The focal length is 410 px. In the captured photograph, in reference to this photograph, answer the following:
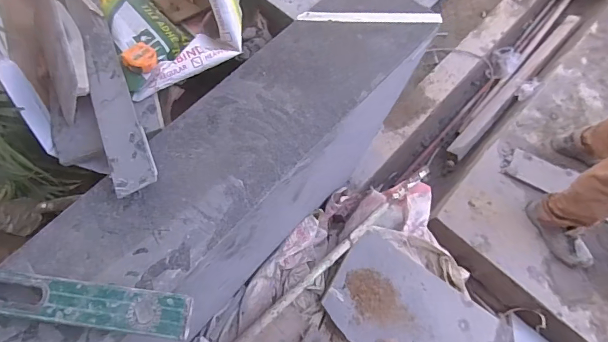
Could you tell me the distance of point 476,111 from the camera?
2.131 m

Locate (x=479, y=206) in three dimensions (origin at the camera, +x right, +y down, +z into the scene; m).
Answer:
(0.707, 0.136, 1.816)

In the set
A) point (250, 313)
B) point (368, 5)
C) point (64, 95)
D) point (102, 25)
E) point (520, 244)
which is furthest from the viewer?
point (520, 244)

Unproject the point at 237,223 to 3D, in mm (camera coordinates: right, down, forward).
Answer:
(-113, 86, 671)

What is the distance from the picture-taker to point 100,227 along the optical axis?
25.00 inches

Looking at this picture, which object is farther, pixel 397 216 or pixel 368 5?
pixel 397 216

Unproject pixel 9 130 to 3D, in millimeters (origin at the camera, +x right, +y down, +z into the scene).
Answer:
(-553, -74, 690)

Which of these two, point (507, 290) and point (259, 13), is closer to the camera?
point (259, 13)

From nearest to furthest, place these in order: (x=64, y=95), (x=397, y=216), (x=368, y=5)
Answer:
(x=64, y=95)
(x=368, y=5)
(x=397, y=216)

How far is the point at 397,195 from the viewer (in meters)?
1.537

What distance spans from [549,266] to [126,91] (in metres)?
1.726

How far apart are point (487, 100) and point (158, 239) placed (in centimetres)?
196.1

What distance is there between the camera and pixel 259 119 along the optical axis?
0.739 m

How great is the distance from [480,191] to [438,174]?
0.603 feet

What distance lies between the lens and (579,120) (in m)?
2.006

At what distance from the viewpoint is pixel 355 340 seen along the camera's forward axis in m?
1.361

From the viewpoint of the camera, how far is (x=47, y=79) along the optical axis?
2.439ft

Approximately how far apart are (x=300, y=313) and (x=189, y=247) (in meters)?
0.801

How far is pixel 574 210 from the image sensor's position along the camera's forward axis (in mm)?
1636

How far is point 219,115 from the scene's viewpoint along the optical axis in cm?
73.4

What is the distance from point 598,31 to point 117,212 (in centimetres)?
240.4

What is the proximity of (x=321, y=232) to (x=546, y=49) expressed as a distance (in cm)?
156.9

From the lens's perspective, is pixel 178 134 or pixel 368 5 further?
pixel 368 5
